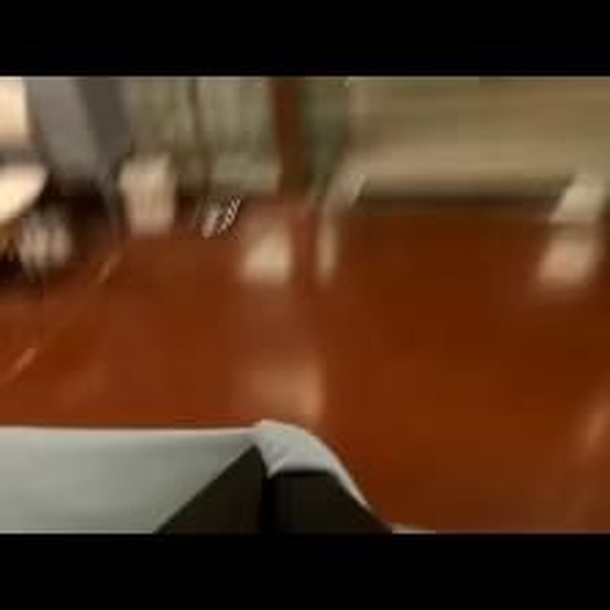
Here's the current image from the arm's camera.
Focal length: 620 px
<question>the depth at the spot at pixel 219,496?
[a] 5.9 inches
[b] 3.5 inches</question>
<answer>[a]</answer>
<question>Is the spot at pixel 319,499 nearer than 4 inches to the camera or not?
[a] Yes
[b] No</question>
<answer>[b]</answer>
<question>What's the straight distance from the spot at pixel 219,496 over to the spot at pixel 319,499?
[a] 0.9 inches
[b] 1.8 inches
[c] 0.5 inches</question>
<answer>[a]</answer>
